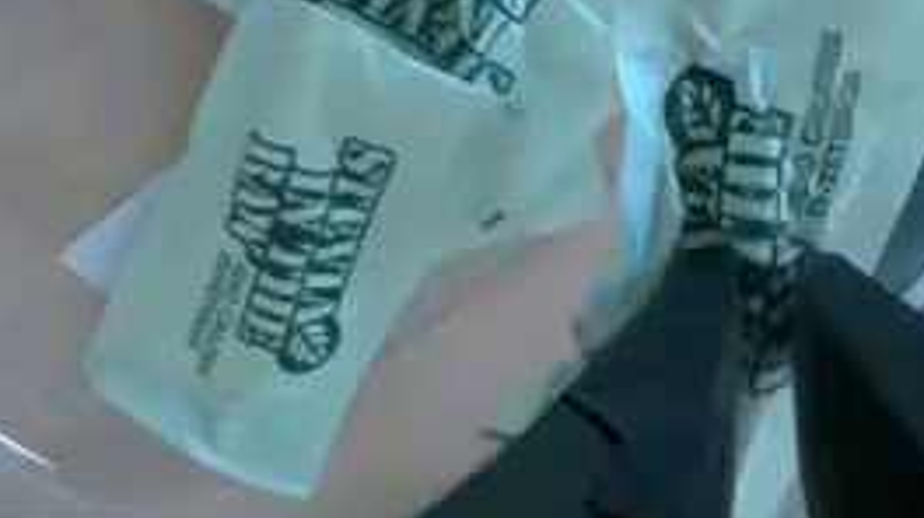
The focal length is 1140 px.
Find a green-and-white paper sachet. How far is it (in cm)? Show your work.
Position in the image: (323, 187)
Endpoints: (164, 186), (405, 306)
Size in pixels = √((405 - 164)² + (306 - 186)²) = 269 px
Real size ≈ 3.3 cm
Depth = focal length × real size / size in pixels = 1140 × 3.3 / 269 = 14.0 cm
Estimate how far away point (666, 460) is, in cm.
6.6
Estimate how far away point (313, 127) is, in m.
0.128
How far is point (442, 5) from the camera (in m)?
0.126
